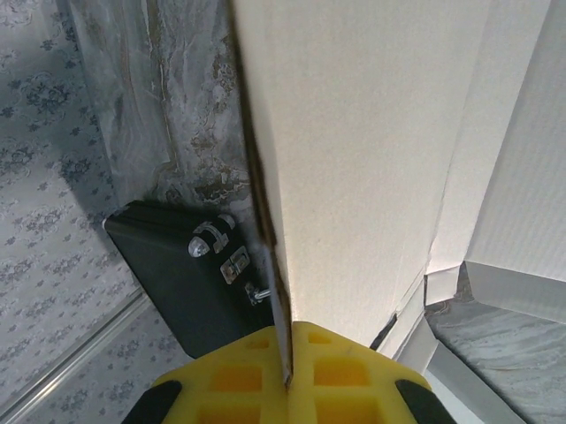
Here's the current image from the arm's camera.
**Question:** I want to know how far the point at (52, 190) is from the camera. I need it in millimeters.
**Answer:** I'd say 482 mm.

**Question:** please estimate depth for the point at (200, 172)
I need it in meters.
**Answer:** 0.383 m from the camera.

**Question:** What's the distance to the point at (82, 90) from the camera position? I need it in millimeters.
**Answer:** Estimated at 441 mm.

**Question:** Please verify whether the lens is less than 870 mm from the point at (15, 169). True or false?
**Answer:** true

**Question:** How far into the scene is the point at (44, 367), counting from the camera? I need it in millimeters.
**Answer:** The point at (44, 367) sits about 681 mm away.

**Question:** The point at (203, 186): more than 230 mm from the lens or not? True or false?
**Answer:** true

